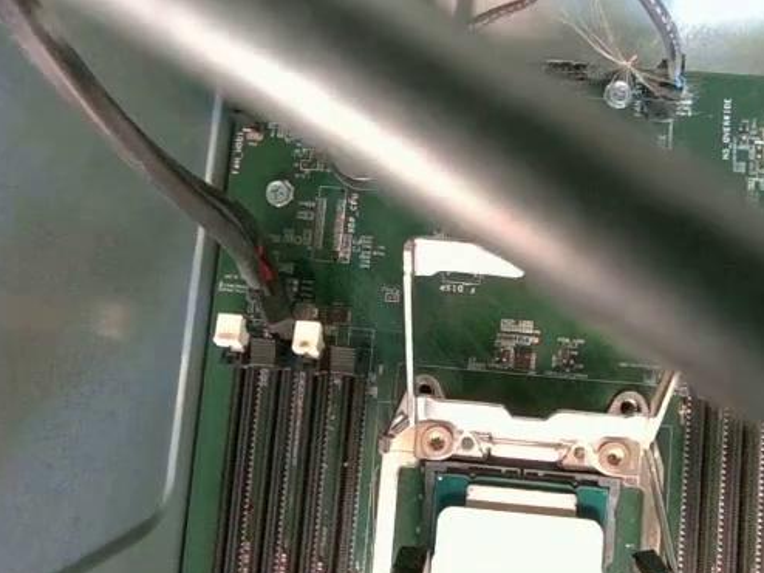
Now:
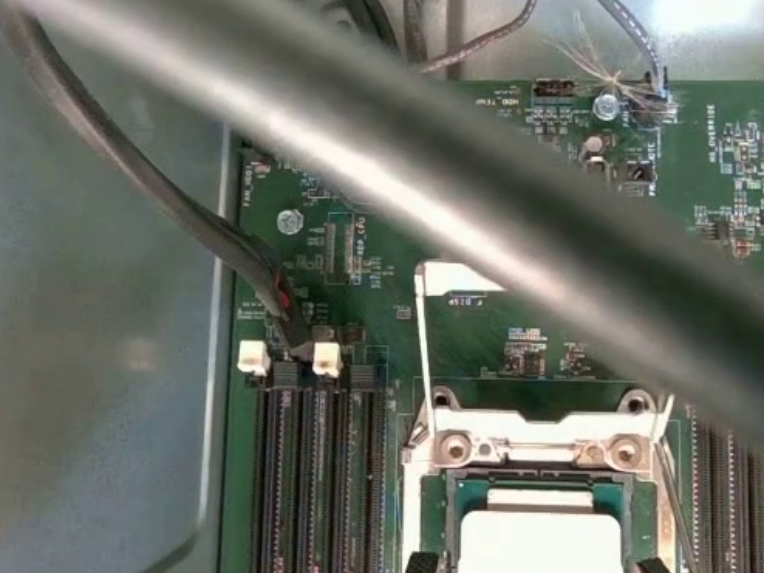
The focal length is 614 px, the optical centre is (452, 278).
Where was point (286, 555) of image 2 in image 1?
[254, 540]
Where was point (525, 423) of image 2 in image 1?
[510, 418]
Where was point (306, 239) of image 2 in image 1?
[296, 212]
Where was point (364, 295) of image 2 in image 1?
[352, 274]
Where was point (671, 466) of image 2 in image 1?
[661, 474]
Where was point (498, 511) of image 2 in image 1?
[477, 509]
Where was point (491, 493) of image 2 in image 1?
[470, 489]
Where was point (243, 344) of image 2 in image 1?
[221, 317]
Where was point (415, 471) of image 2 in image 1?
[393, 462]
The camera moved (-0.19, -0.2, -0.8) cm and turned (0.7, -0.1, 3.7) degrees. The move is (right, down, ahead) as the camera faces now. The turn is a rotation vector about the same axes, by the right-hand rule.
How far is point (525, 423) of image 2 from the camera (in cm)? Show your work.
In image 1: (510, 418)
Lens distortion: small
Corrected for the turn = (510, 418) rotated by (-0.7, 0.1, -3.7) degrees = (520, 422)
Parallax in x = 520 - 525 = -5 px, too small to triangulate
Estimated depth ≈ 16.6 cm
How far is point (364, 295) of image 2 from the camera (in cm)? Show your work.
In image 1: (352, 274)
Lens distortion: small
Corrected for the turn = (352, 274) rotated by (-0.7, 0.1, -3.7) degrees = (353, 288)
Parallax in x = 353 - 364 = -11 px
Pixels from centre = 353 - 452 = -99 px
Depth = (focal length * move right - pixels from centre * move ahead) / parallax = (614 * (-0.19) - (-99) * (-0.8)) / (-11) = (-116.66 - 79.2) / (-11) = -195.86 / (-11) = 17.8 cm
